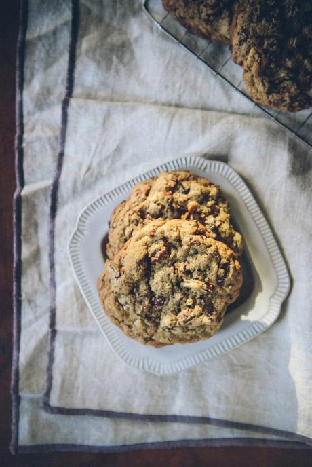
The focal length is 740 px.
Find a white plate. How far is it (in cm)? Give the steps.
Location: (254, 268)
Opposite edges: (72, 266), (288, 278)
Size in pixels = √((288 - 72)² + (278 - 266)²) = 216 px
Physical size ≈ 15.5 cm
Depth = focal length × physical size / size in pixels = 740 × 15.5 / 216 = 53.1 cm
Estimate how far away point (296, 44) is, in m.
0.465
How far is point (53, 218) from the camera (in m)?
0.576
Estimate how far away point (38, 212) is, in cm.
58.4
